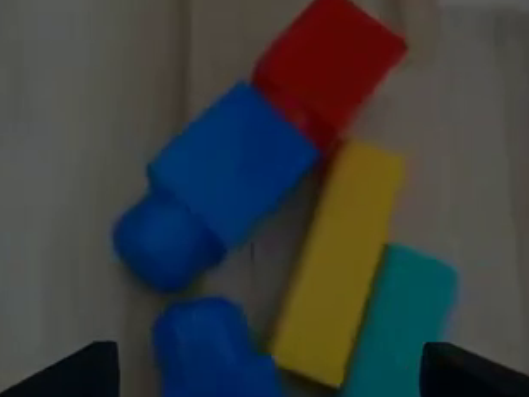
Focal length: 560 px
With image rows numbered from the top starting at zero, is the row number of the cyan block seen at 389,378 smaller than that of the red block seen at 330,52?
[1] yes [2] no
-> 2
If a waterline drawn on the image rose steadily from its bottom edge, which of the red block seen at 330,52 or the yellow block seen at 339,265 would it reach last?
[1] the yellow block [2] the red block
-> 2
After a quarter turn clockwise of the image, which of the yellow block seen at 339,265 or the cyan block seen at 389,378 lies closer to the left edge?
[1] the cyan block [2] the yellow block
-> 1
